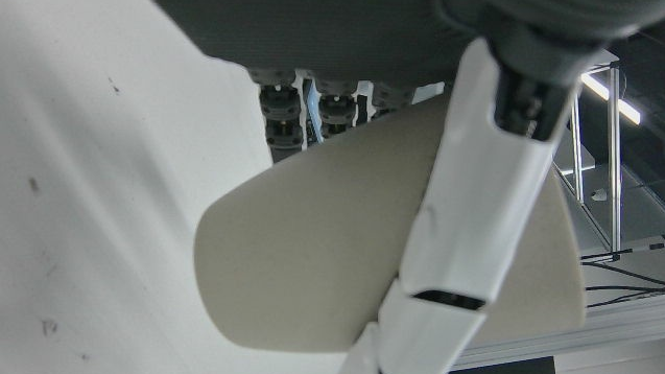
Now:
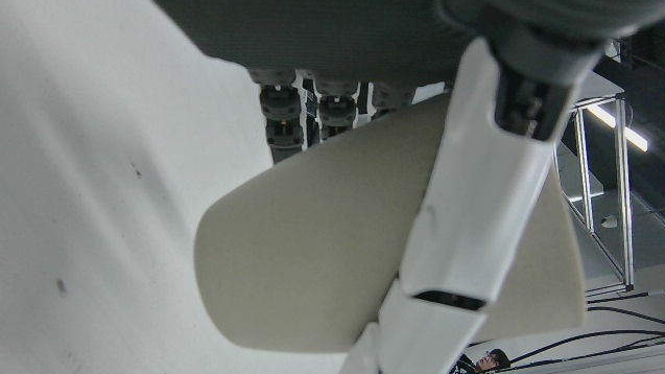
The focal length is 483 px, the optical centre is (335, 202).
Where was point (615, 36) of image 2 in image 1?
on the gripper
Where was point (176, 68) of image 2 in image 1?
out of view
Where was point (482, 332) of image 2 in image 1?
on the gripper
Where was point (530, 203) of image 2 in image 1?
on the gripper
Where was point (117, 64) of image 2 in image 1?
out of view
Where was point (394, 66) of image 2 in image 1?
on the gripper
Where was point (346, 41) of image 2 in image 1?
on the gripper
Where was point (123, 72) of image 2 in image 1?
out of view
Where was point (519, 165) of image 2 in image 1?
on the gripper
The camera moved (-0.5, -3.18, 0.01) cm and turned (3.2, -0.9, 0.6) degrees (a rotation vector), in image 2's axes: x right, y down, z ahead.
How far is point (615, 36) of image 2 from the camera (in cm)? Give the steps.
Match in image 1: it moves with the camera, so can't triangulate
Depth ≈ 6.5 cm
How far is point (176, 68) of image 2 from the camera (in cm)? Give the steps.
Match in image 1: out of view, so can't triangulate
Depth ≈ 36.0 cm
